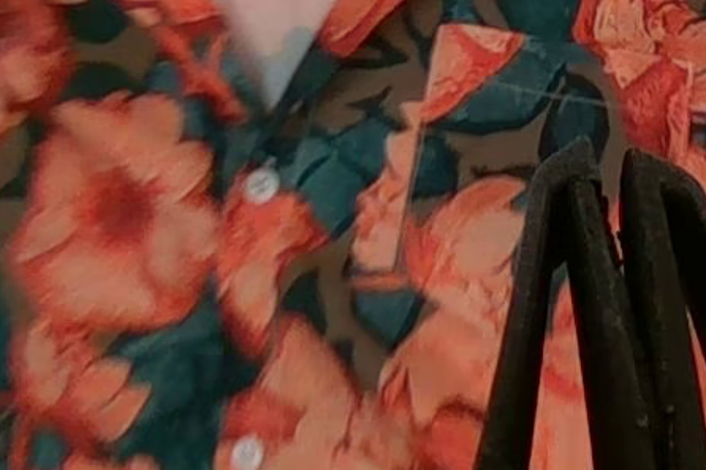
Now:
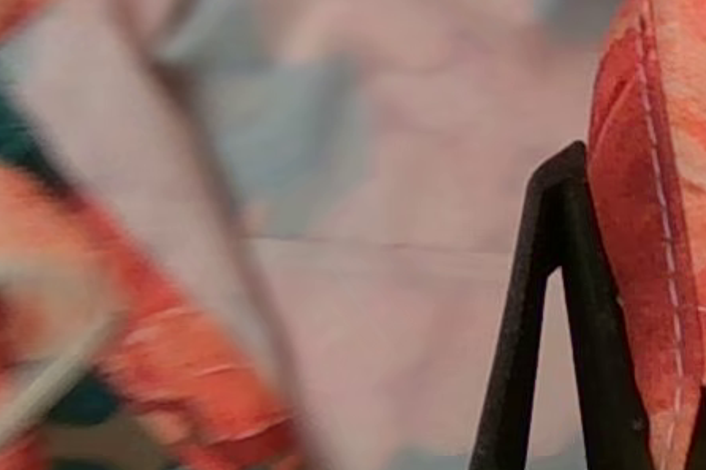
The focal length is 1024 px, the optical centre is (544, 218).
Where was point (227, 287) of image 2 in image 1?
out of view
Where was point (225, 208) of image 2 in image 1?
out of view
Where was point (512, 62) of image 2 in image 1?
out of view
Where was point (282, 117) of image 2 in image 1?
out of view
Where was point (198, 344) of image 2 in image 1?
out of view
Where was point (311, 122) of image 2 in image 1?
out of view
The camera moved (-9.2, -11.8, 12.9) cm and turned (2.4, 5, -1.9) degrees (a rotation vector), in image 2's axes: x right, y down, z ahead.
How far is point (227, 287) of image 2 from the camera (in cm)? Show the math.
Match in image 1: out of view, so can't triangulate
Depth ≈ 26.3 cm
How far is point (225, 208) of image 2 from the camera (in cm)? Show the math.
Match in image 1: out of view, so can't triangulate
Depth ≈ 26.9 cm
